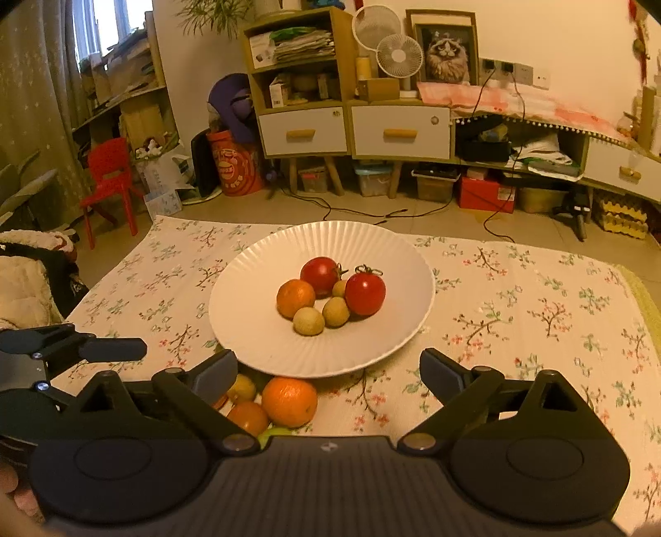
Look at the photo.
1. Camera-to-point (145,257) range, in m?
0.449 m
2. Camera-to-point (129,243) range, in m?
1.271 m
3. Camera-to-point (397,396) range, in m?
0.222 m
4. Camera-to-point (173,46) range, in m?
1.199 m
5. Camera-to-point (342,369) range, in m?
0.205 m
